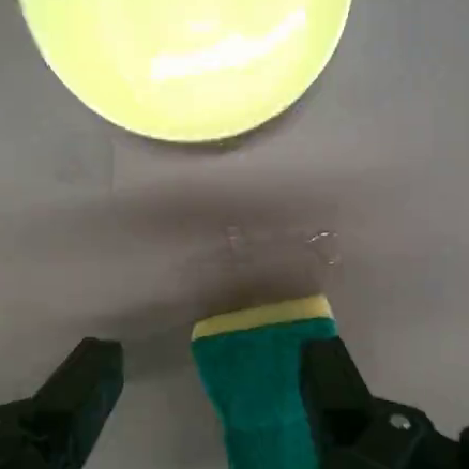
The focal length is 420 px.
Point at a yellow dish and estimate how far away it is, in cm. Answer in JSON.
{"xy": [187, 48], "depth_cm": 18.6}
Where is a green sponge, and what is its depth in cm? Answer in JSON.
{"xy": [247, 350], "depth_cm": 18.9}
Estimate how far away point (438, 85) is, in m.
0.194
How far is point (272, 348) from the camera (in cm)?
18.8
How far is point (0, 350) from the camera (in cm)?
22.3
